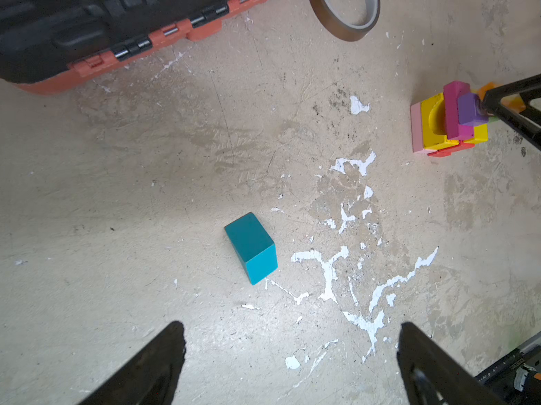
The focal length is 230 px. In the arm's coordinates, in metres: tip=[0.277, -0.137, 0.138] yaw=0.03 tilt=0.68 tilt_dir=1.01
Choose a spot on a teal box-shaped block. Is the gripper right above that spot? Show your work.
Teal box-shaped block: at (251, 247)
Where the gripper would land: (230, 277)
Offset right in the image ≈ 0.012 m
Offset up in the image ≈ 0.026 m
Image right, in the arm's axes = (cos(yaw), sin(yaw)) = (cos(0.03), sin(0.03)) = (1.000, 0.030)
Image up, in the arm's axes = (-sin(yaw), cos(yaw)) = (-0.030, 1.000)
Move = offset right · image right + offset up · image up = 0.012 · (1.000, 0.030) + 0.026 · (-0.030, 1.000) = (0.011, 0.026) m
Goal = tip + move = (0.277, -0.137) + (0.011, 0.026) = (0.288, -0.111) m
Length of the move = √(0.011² + 0.026²) = 0.028 m
Lined up (within 0.02 m)? 0.028 ≥ 0.02, so no
